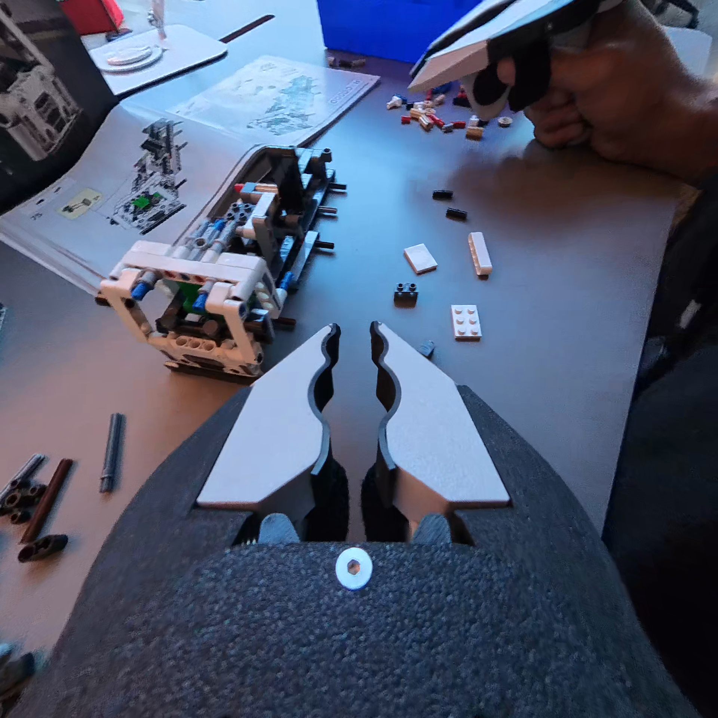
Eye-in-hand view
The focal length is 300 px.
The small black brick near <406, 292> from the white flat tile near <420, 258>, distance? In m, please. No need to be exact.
It's about 0.04m.

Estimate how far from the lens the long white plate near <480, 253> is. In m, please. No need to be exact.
About 0.21m from the camera.

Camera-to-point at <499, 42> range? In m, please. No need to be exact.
Approximately 0.20m.

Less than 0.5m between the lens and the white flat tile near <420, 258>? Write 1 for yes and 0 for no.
1

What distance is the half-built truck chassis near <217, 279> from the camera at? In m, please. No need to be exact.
That's 0.14m.

